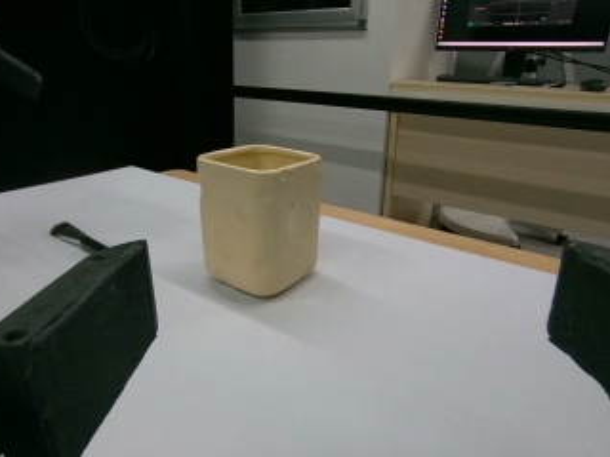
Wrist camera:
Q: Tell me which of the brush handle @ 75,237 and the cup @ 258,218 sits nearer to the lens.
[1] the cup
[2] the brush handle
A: 1
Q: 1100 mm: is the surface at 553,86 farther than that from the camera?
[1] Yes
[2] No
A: 1
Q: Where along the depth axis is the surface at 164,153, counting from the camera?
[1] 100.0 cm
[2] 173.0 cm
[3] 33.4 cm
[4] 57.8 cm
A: 2
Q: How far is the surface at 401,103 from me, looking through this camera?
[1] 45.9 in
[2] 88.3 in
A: 1
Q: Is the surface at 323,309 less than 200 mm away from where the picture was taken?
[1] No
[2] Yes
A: 1
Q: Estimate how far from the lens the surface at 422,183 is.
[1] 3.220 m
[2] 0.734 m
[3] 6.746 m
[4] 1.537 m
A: 4
